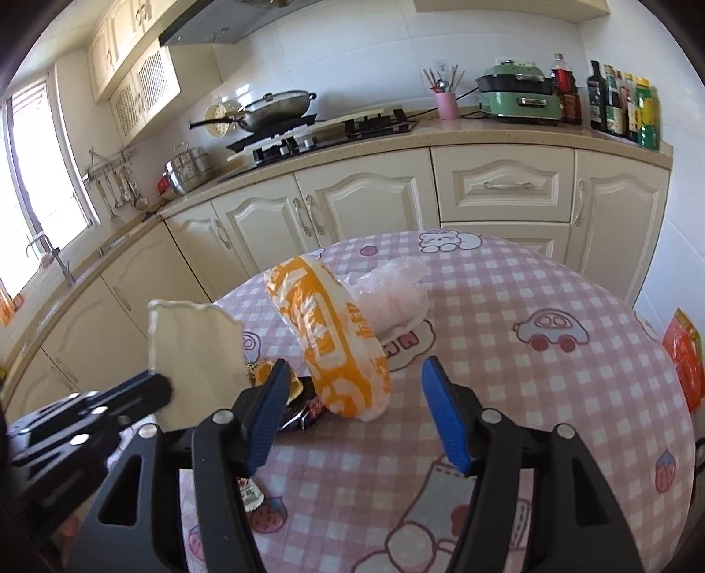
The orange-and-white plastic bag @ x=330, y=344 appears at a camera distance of 0.15m.
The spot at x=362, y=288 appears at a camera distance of 0.22m.
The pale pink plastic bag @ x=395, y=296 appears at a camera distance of 0.20m.
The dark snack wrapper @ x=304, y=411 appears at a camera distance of 0.17m.
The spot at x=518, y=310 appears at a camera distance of 0.21m.
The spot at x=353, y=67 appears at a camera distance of 0.90m.
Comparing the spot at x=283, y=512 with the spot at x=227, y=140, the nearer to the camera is the spot at x=283, y=512.
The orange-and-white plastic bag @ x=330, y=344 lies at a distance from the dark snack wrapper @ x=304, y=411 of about 0.06m.
